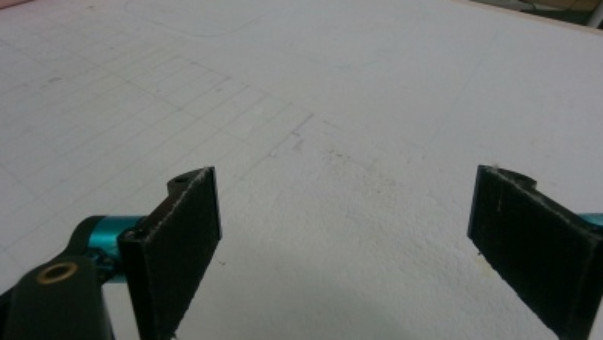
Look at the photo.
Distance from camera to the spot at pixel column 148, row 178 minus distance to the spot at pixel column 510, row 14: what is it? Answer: Approximately -6.1 inches.
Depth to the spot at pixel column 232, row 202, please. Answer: 6.8 inches, roughly.
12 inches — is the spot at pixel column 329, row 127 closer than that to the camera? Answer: Yes
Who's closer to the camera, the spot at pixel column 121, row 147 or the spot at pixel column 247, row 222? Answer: the spot at pixel column 247, row 222
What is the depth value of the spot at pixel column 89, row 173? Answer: Looks like 7.4 inches.
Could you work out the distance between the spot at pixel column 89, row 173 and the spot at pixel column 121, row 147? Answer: 0.9 inches
